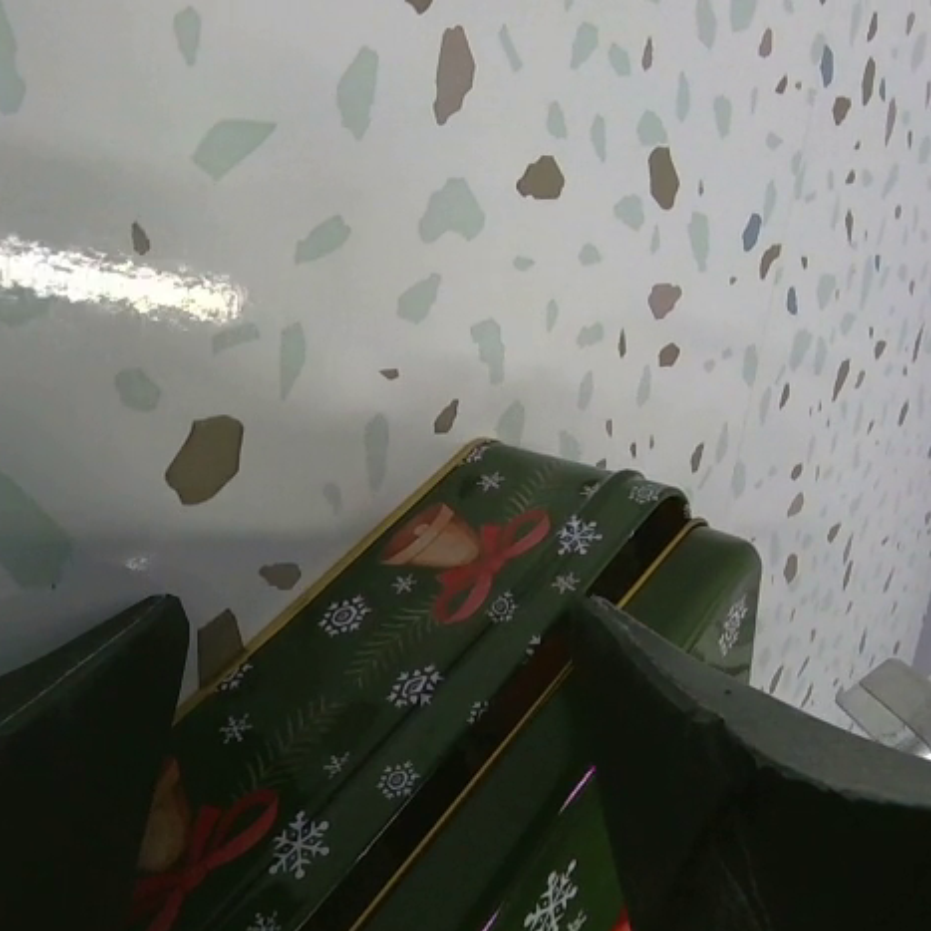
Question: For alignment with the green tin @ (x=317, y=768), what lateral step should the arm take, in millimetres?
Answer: left 10

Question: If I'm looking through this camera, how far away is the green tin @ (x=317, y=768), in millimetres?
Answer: 137

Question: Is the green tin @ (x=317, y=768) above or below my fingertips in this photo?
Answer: below

